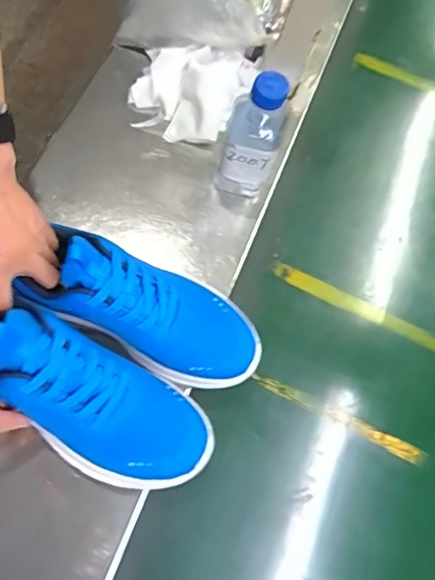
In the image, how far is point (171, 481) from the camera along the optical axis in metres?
0.45

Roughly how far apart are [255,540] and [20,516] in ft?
0.71

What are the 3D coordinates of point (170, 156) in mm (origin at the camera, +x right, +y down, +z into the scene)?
(-57, -161, 578)

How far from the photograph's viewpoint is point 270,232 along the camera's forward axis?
59.4 cm

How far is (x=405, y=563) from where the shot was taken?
1.714 ft

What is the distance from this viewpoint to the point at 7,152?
0.37 m

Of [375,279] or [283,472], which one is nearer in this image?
[283,472]

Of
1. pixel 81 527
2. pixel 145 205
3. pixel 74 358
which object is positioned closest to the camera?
pixel 74 358

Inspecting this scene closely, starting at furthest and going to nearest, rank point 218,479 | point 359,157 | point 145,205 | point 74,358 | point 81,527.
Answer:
point 359,157, point 145,205, point 218,479, point 81,527, point 74,358

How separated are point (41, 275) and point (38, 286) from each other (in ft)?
0.04

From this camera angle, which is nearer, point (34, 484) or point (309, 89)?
point (34, 484)

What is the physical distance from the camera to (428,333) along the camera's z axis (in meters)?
0.59

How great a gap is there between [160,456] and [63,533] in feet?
0.39

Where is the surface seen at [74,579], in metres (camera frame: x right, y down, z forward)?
(-0.124, 0.242, 0.443)

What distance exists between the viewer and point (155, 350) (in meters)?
0.46

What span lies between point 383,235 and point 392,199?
49mm

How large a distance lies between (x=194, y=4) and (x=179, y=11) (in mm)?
25

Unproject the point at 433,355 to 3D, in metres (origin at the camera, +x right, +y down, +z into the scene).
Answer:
(0.225, 0.064, 0.581)

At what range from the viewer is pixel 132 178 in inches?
22.65

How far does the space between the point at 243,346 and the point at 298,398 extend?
10.5 centimetres

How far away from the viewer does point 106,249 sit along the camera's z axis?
16.76 inches

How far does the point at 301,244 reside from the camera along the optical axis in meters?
0.60

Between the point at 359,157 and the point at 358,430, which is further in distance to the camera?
the point at 359,157
